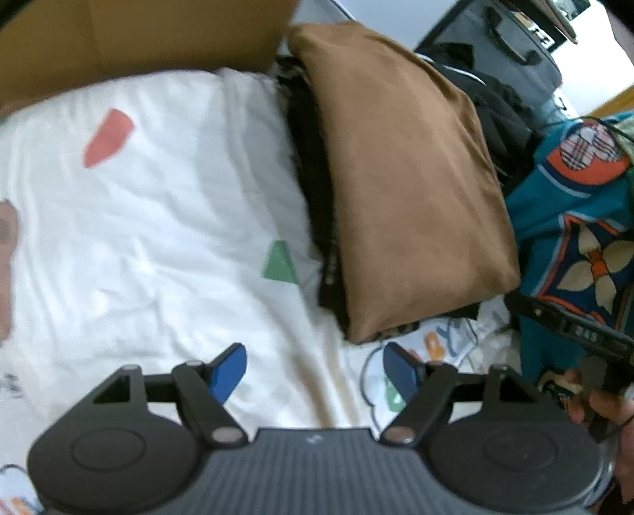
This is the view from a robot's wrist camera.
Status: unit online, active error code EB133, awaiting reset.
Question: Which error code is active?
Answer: EB133

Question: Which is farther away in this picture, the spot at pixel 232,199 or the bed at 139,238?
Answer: spot at pixel 232,199

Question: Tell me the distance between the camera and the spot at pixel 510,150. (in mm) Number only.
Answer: 358

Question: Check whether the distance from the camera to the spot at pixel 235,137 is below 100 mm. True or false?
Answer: False.

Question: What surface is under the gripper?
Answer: It is a soft, wrinkled white fabric with colored printed shapes, like bedding.

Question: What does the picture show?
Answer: A black gripper with blue-tipped fingers faces a folded brown cloth on white patterned fabric, with a cardboard box, a bright blue patterned fabric and part of a person's hand around it.

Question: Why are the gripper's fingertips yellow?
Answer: The gripper's fingertips are blue, not yellow.

